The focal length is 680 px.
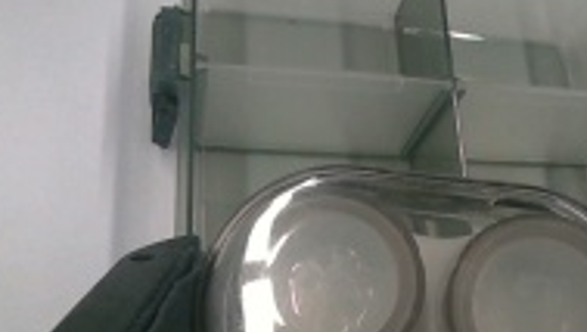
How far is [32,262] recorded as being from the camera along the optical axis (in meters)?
0.178

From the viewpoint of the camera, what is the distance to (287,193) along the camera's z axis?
0.295 ft

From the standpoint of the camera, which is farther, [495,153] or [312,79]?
[495,153]

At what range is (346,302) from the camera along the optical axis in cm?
8.3

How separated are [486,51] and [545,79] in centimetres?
2.3

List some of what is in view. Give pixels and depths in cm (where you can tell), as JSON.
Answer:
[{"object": "small oval case", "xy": [427, 314], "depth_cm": 8.2}, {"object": "smoky grey translucent organiser box", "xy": [327, 66]}]

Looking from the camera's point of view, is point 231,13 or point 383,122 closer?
point 383,122

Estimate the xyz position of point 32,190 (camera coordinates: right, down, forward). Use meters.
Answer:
(-0.068, 0.007, 0.186)

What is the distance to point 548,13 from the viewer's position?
0.215 m

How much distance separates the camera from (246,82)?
0.544ft

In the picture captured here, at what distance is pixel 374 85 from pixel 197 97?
0.043 meters

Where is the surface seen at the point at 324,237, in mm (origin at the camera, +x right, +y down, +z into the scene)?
(4, 9, 87)

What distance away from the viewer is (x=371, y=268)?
0.084 m

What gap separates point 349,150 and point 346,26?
46 millimetres

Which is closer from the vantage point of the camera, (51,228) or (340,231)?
(340,231)

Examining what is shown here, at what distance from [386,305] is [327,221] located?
0.53 inches

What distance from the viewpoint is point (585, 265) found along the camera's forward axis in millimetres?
80

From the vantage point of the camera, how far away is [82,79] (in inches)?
7.95
